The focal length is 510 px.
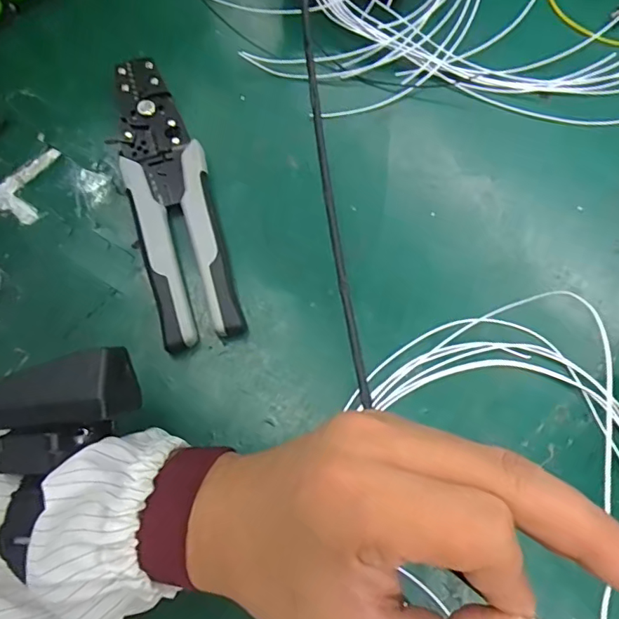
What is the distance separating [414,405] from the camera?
0.937 feet

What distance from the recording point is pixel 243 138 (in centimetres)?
33.3

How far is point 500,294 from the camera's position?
31.1cm

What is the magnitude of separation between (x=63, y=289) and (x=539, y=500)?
0.272 metres

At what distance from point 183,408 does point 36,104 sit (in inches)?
9.43

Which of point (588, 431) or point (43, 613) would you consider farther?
point (588, 431)

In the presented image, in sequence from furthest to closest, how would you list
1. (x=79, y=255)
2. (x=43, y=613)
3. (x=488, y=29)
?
(x=488, y=29)
(x=79, y=255)
(x=43, y=613)

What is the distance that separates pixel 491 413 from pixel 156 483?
0.186 metres

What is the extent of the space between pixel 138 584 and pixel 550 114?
0.360 m

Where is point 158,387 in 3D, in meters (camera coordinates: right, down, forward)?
(-0.085, 0.044, 0.286)

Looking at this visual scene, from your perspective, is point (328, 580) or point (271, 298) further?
point (271, 298)

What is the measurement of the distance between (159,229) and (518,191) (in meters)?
0.228

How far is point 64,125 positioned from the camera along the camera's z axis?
0.337 m

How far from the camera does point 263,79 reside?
1.167 ft

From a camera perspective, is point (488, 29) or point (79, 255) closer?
point (79, 255)

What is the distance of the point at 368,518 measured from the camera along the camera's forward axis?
14.0 centimetres

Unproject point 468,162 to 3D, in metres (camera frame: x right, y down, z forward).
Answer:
(0.105, -0.097, 0.336)

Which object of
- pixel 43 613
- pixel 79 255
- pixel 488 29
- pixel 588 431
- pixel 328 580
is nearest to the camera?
pixel 328 580

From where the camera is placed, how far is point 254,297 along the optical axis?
30.3 centimetres

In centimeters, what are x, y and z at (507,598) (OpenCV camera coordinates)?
(5.7, 8.3, 14.7)

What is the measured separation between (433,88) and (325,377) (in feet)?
0.695

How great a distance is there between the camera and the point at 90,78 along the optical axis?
391 millimetres

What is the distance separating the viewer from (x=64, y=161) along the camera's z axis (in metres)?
0.338
